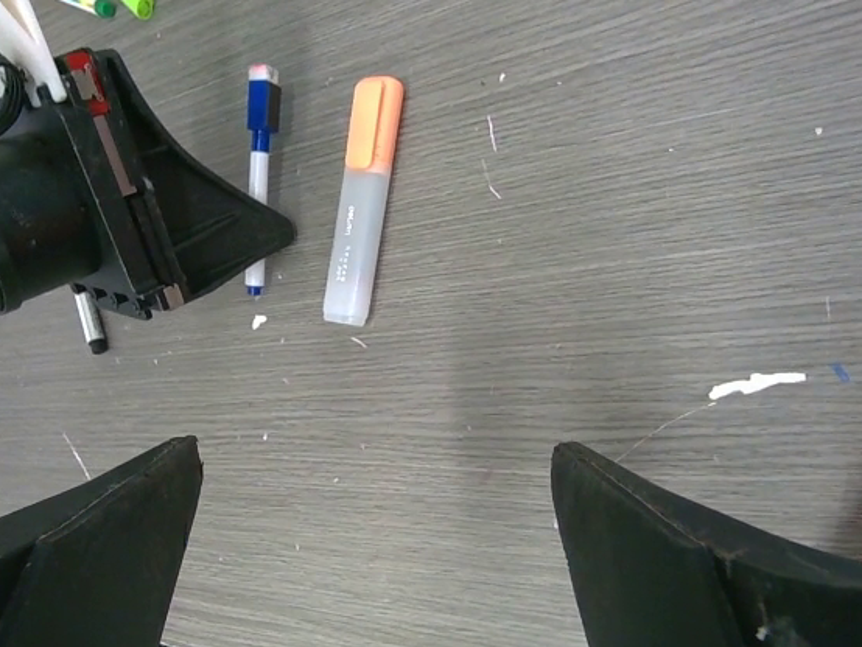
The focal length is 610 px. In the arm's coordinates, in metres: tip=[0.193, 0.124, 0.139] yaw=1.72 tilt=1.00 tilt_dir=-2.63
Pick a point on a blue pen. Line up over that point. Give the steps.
Blue pen: pixel (263, 81)
Where the gripper would land: (523, 430)
Error right in the picture ≈ -0.117 m
Error up in the picture ≈ 0.168 m
Picture right, in the arm's axes = (cos(yaw), sin(yaw)) = (cos(1.72), sin(1.72)) = (-0.149, 0.989)
Picture up, in the arm's axes = (-sin(yaw), cos(yaw)) = (-0.989, -0.149)
Move = error right * picture right + error up * picture up = -0.117 * (-0.149, 0.989) + 0.168 * (-0.989, -0.149) = (-0.149, -0.141) m
Target = tip + move = (0.193, 0.124) + (-0.149, -0.141) = (0.044, -0.017) m
Distance to move = sqrt((-0.149)^2 + (-0.141)^2) = 0.205 m
Lined up before the move (within 0.02 m)? 0.205 >= 0.02, so no
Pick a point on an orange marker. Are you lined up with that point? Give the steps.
Orange marker: pixel (378, 97)
Where the gripper would land: (523, 430)
Error right in the picture ≈ -0.060 m
Error up in the picture ≈ 0.153 m
Picture right, in the arm's axes = (cos(yaw), sin(yaw)) = (cos(1.72), sin(1.72)) = (-0.149, 0.989)
Picture up, in the arm's axes = (-sin(yaw), cos(yaw)) = (-0.989, -0.149)
Move = error right * picture right + error up * picture up = -0.060 * (-0.149, 0.989) + 0.153 * (-0.989, -0.149) = (-0.142, -0.082) m
Target = tip + move = (0.193, 0.124) + (-0.142, -0.082) = (0.051, 0.042) m
Distance to move = sqrt((-0.142)^2 + (-0.082)^2) = 0.164 m
Lined up (within 0.02 m)? 0.164 >= 0.02, so no
